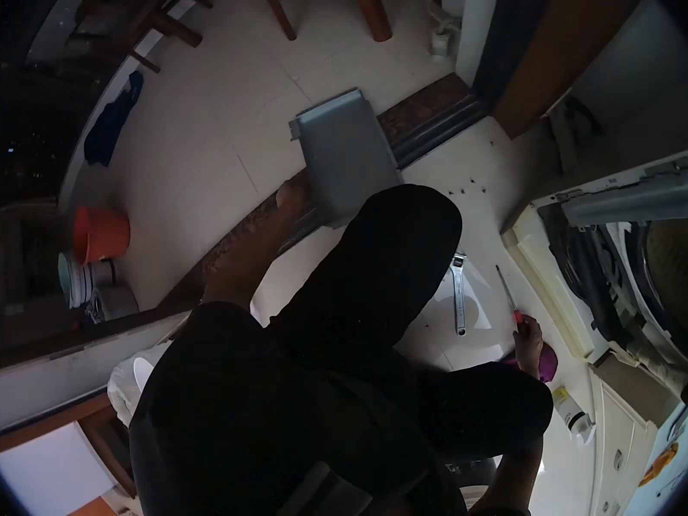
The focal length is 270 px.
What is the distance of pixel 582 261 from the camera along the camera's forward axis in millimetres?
403

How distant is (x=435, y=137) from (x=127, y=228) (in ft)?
4.554

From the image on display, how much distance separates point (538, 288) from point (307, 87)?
86.1cm

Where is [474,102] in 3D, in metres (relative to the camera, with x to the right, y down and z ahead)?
(0.351, -0.416, 0.558)

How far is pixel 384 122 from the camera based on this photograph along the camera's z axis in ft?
2.096

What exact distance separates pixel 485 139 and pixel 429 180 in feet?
0.637

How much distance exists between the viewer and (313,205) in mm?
692

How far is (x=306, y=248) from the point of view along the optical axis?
68.6 centimetres

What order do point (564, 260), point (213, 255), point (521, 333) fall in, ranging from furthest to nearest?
point (213, 255) > point (521, 333) > point (564, 260)

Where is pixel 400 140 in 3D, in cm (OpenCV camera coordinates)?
(14.5, -30.0, 62.1)

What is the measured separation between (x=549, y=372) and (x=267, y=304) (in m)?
0.840

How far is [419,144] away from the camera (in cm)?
60.8

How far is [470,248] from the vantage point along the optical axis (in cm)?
59.2

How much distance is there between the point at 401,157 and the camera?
61.8cm

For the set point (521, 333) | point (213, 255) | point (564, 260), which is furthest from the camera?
point (213, 255)

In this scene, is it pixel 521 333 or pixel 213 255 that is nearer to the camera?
pixel 521 333

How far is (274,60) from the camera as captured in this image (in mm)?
715

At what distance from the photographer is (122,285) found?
951 millimetres

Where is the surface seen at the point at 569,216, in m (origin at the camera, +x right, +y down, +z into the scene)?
(0.418, -0.076, 0.352)

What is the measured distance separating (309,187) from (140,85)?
132.0 centimetres

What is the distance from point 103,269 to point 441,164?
1.432m
